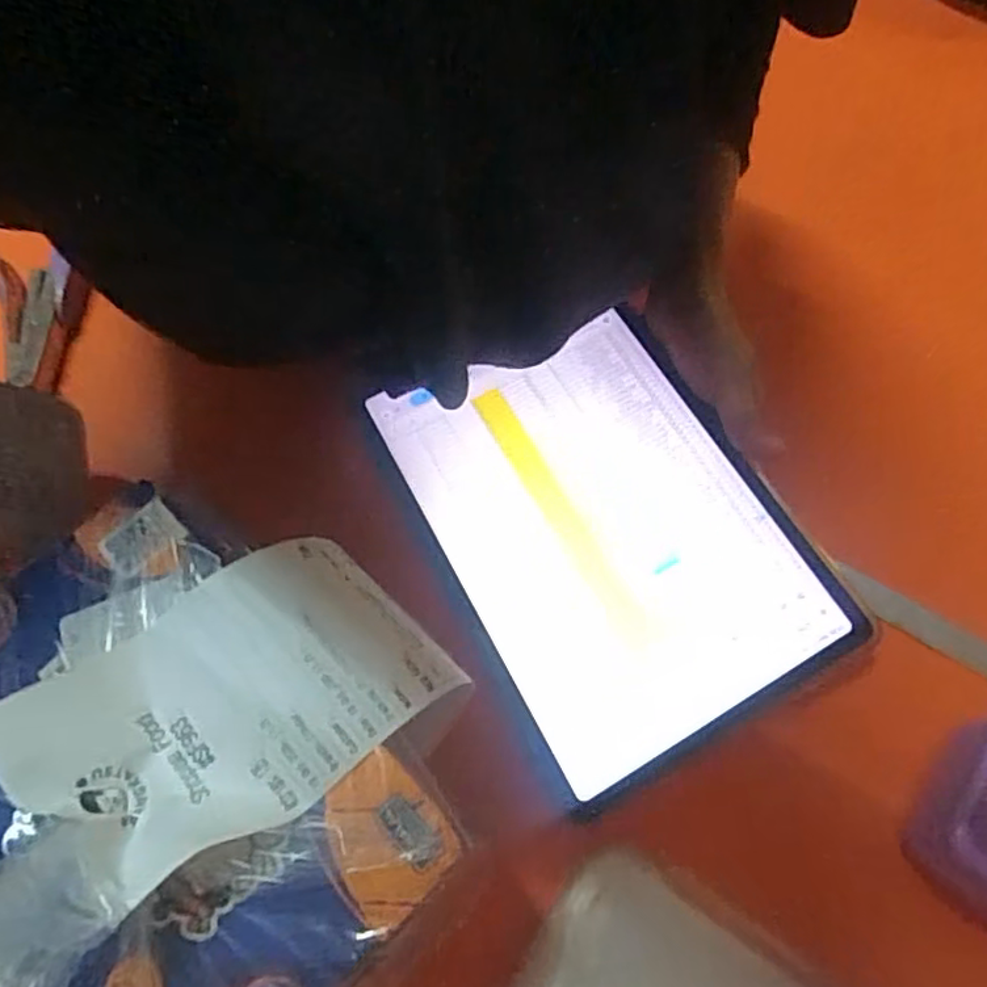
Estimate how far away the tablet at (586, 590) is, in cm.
37.3
